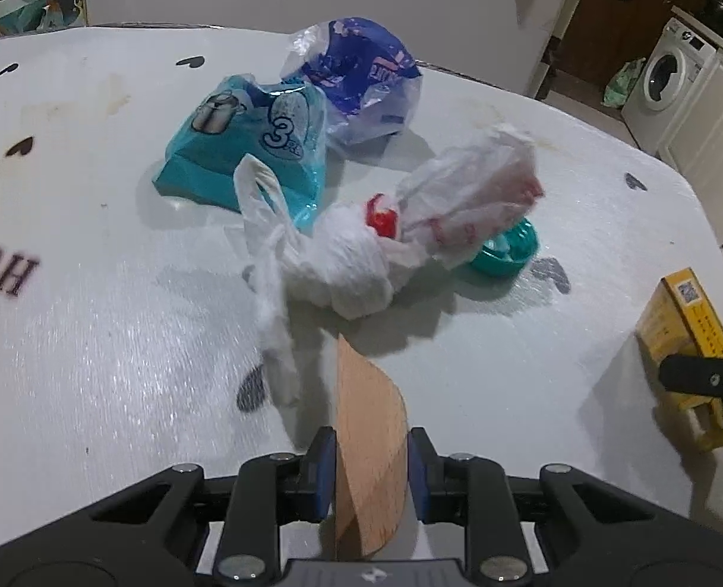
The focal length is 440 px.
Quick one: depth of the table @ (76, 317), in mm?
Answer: around 186 mm
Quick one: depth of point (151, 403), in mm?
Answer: around 169 mm
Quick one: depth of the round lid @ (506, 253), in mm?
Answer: around 248 mm
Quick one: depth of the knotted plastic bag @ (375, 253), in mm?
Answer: around 187 mm
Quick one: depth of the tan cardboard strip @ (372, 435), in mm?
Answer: around 151 mm
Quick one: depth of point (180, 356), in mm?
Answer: around 184 mm
